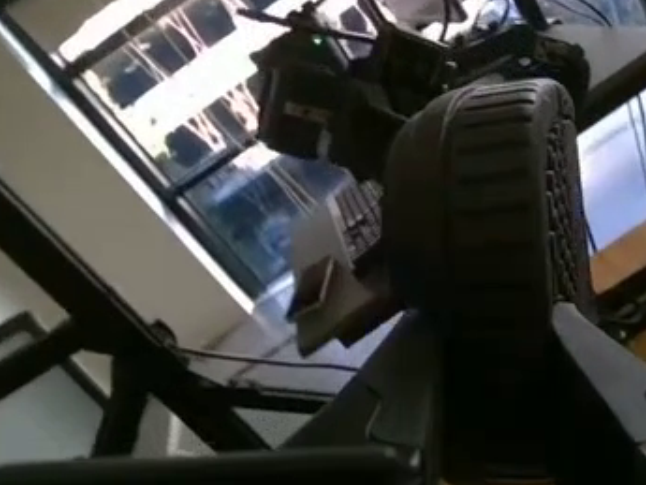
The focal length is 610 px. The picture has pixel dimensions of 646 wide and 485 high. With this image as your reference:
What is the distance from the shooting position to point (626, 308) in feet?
2.205

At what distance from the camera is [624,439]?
6.2 cm

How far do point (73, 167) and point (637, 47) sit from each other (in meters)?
3.006

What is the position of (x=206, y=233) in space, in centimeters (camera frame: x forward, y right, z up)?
(375.8, -66.0, 5.7)

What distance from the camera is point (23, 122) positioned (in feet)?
10.689

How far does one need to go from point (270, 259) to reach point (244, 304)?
0.313 m

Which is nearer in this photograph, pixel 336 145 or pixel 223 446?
pixel 336 145

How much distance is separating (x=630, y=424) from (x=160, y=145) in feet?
12.088

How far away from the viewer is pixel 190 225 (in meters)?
3.717

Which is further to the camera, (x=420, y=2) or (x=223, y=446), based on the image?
(x=420, y=2)

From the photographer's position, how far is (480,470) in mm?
95

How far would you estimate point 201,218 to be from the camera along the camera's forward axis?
373.8 centimetres

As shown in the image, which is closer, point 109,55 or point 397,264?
point 397,264

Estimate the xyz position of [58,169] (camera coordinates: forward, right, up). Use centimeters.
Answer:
(335.7, -131.2, 37.4)

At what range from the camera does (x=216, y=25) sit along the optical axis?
3.326 metres

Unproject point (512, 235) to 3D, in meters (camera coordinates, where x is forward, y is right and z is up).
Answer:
(0.092, 0.030, 0.001)

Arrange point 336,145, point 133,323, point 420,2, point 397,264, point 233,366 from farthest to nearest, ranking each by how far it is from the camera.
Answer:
1. point 420,2
2. point 233,366
3. point 133,323
4. point 336,145
5. point 397,264

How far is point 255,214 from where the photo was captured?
12.230 feet

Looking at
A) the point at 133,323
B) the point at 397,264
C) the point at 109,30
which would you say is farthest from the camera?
the point at 109,30

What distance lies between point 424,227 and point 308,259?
123.7cm

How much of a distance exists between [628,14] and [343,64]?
10.070 feet

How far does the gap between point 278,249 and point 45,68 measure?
1528 millimetres

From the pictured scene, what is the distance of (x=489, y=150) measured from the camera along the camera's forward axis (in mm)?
96
